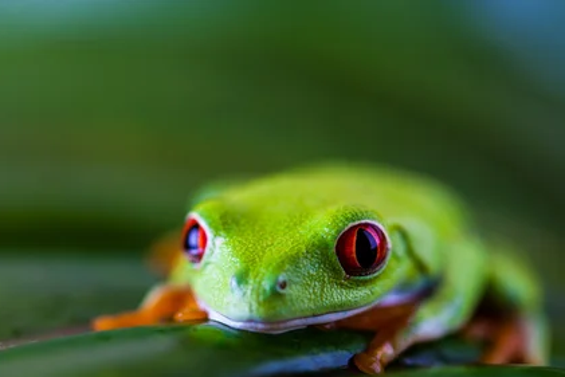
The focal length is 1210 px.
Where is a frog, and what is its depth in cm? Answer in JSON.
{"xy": [349, 267], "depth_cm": 10.1}
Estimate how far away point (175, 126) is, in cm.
14.6
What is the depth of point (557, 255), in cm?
14.8
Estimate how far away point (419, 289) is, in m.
0.11
